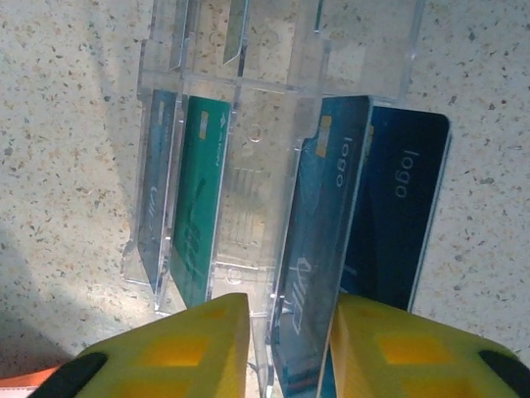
> Rotating the image by a full turn, which half holds the dark blue card at (405, 190), left or right?
A: right
B: left
A
> If the image's left-right axis were kept as is, which side of the green card at (199, 190) would the dark blue card at (405, 190) be on: right or left?
A: right
B: left
A
